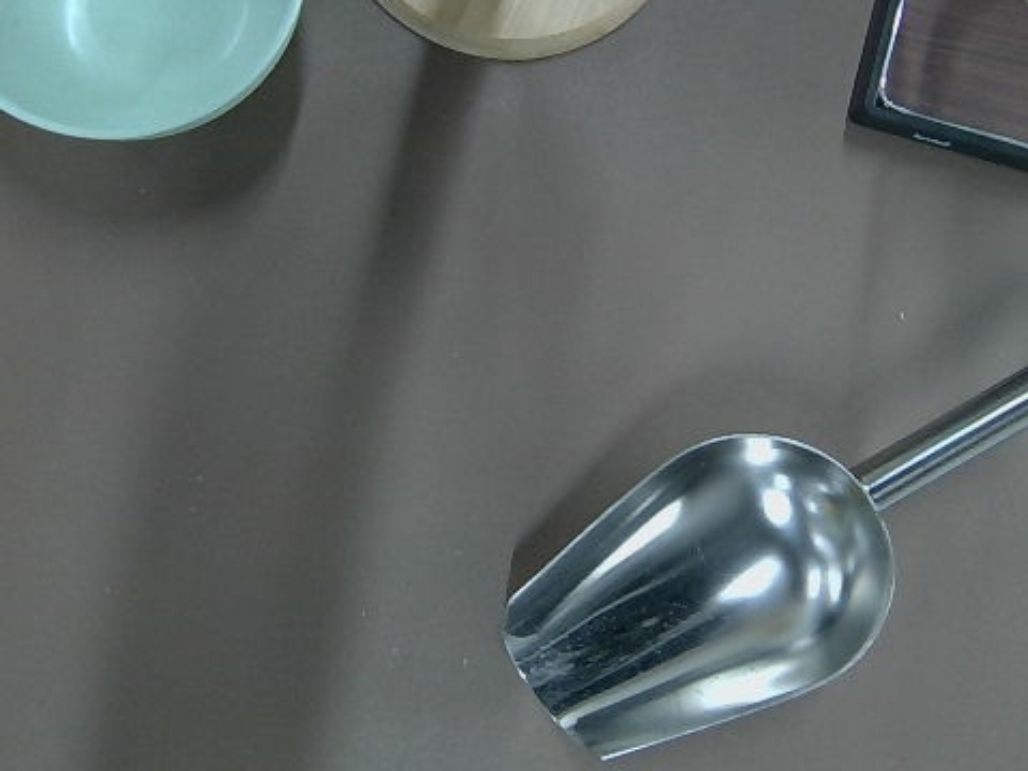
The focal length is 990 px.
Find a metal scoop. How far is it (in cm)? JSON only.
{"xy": [709, 591], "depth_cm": 37.1}
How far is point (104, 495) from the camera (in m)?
0.385
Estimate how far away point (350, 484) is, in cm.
39.1
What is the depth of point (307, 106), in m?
0.400
